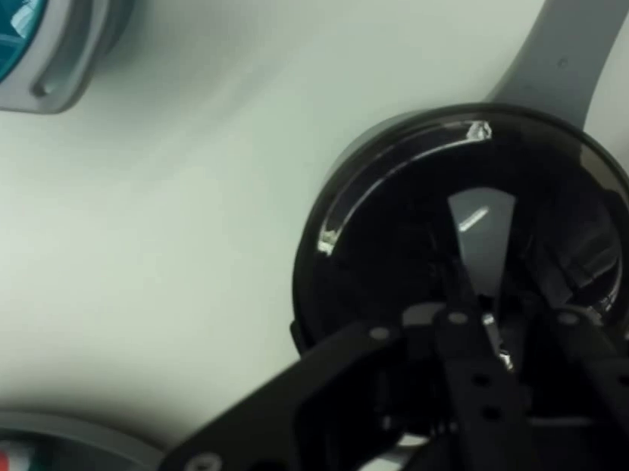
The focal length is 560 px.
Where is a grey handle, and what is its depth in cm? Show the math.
Location: (550, 81)
Opposite edges: (541, 11), (614, 41)
Apparent size = √((614 − 541)² + (41 − 11)²) = 79 px
True size ≈ 2.4 cm
Depth = focal length × true size / apparent size = 560 × 2.4 / 79 = 17.0 cm
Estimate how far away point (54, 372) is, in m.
0.277
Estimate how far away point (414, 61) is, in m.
0.239
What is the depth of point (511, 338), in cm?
14.9
